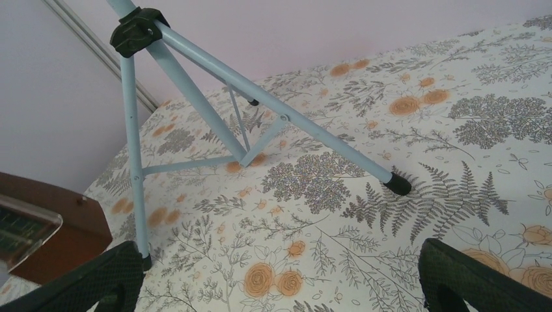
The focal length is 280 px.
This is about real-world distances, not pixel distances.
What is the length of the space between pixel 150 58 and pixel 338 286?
2.462 ft

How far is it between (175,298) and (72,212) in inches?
6.64

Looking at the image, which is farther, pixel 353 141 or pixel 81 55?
pixel 81 55

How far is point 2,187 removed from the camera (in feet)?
1.019

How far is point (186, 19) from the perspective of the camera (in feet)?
2.009

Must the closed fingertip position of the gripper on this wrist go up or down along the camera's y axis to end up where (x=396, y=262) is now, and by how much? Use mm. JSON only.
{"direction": "down", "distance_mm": 66}

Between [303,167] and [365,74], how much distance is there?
216 millimetres

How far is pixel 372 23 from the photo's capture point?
481mm

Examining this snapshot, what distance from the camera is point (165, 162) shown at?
2.008 feet

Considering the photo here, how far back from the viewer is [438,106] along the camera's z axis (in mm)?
369

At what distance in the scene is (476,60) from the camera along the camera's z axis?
393 mm

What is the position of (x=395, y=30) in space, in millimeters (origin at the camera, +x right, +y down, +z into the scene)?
(204, -220, 478)

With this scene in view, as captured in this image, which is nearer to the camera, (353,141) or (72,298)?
(72,298)

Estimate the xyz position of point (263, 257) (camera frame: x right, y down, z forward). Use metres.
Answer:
(-0.016, 0.120, 0.337)

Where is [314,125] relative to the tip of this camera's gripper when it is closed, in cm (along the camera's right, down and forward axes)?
(3.6, -6.7, 19.1)

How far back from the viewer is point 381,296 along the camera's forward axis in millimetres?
253

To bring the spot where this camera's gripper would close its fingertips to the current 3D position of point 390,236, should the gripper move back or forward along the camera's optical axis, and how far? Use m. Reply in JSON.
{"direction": "forward", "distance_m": 0.190}

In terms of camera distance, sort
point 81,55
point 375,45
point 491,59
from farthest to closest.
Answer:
point 81,55, point 375,45, point 491,59

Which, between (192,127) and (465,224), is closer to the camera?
(465,224)

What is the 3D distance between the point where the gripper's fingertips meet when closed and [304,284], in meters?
0.222

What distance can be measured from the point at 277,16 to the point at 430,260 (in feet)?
1.781

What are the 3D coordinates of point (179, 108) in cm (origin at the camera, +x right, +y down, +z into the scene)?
(-27.8, -14.3, 79.2)

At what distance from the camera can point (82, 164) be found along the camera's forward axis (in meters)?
0.744

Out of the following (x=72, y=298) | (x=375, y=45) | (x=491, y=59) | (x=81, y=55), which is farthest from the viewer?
(x=81, y=55)

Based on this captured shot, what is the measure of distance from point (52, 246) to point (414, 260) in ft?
1.268

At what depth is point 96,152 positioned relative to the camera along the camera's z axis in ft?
2.537

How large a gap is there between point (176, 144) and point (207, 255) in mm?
342
